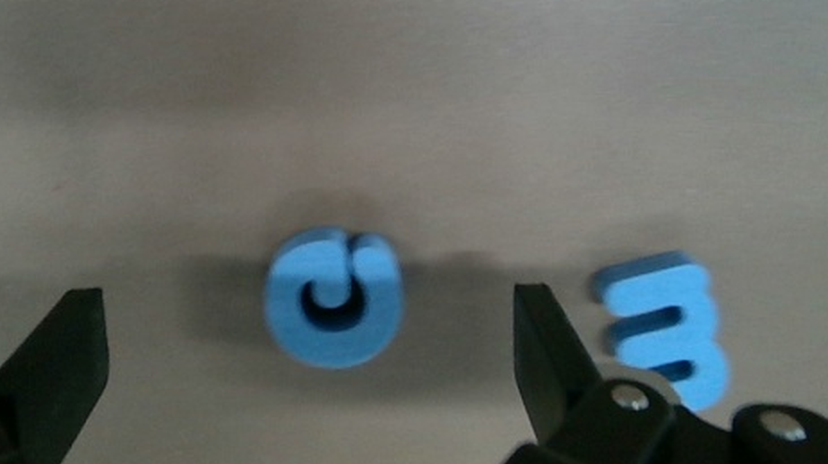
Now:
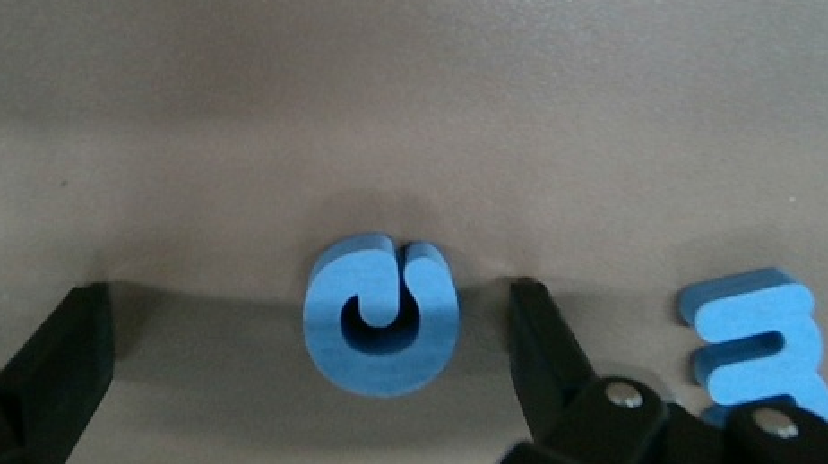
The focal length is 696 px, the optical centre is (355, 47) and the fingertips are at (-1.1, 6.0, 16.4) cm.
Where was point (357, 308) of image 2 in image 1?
[312, 292]
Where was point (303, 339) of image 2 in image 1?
[267, 319]
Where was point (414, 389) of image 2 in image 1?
[363, 361]
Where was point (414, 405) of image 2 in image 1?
[367, 376]
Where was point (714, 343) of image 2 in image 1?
[624, 317]
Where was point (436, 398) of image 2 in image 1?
[386, 369]
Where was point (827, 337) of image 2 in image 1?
[721, 310]
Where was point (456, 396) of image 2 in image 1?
[403, 367]
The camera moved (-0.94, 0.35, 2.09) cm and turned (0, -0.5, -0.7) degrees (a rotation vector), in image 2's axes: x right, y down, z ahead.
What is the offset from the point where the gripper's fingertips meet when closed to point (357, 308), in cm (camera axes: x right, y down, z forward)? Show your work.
Same point in image 1: (312, 292)
Lens distortion: small
With the camera's turn undone = (312, 292) rotated by (0, 0.5, 0.7) degrees = (315, 291)
Shift in x = 315 − 357 = -42 px
Pixels from centre = 315 − 355 = -40 px
Depth = (focal length × move right − pixels from centre × move ahead) ÷ shift = (696 × (-0.94) − (-40) × 2.09) ÷ (-42) = (-654.24 − (-83.6)) ÷ (-42) = -570.64 ÷ (-42) = 13.6 cm
Right of the camera = (x − centre x) × depth ÷ focal length = (357 − 355) × 13.6 ÷ 696 = 0.0 cm
Down from the camera = (y − centre y) × depth ÷ focal length = (308 − 47) × 13.6 ÷ 696 = 5.1 cm
From the fingertips = (right, down, depth) − fingertips = (0.0, 5.1, 13.6) − (-1.1, 6.0, 16.4) = (1.1, -0.9, -2.8) cm
Would closing now pinch that exact spot? maybe
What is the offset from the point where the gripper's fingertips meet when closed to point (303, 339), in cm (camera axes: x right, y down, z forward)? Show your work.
Same point in image 1: (267, 319)
Lens distortion: small
With the camera's turn undone = (267, 319) rotated by (0, 0.5, 0.7) degrees = (270, 318)
Shift in x = 270 − 303 = -33 px
Pixels from centre = 270 − 355 = -85 px
Depth = (focal length × move right − pixels from centre × move ahead) ÷ shift = (696 × (-0.94) − (-85) × 2.09) ÷ (-33) = (-654.24 − (-177.65)) ÷ (-33) = -476.59 ÷ (-33) = 14.4 cm
Right of the camera = (x − centre x) × depth ÷ focal length = (303 − 355) × 14.4 ÷ 696 = -1.1 cm
Down from the camera = (y − centre y) × depth ÷ focal length = (339 − 47) × 14.4 ÷ 696 = 6.0 cm
From the fingertips = (right, down, depth) − fingertips = (-1.1, 6.0, 14.4) − (-1.1, 6.0, 16.4) = (0.0, 0.0, -2.0) cm
Would closing now pinch that exact spot? yes
